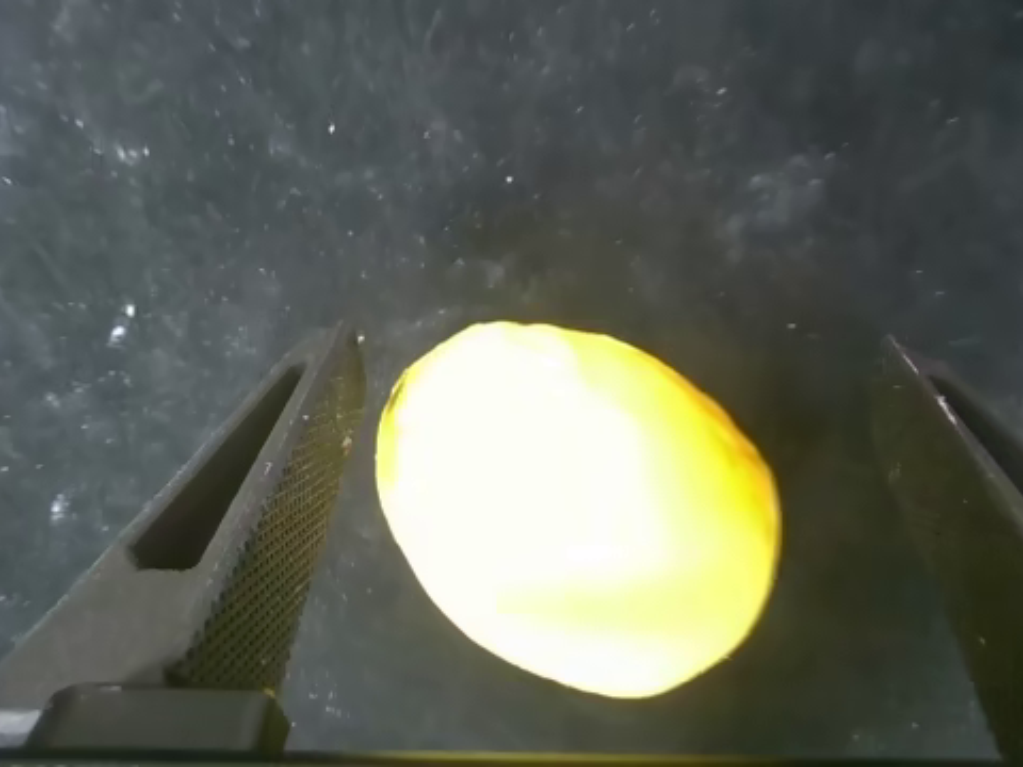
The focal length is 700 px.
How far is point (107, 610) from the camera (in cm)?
7.3
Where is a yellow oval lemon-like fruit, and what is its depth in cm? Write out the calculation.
Pixel: (576, 480)
Edges: (384, 410), (763, 600)
Span in the image = √((763 − 384)² + (600 − 410)²) = 424 px
Physical span ≈ 7.5 cm
Distance = focal length × physical span / span in the image = 700 × 7.5 / 424 = 12.4 cm
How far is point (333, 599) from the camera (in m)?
0.175
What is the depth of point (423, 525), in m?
0.124
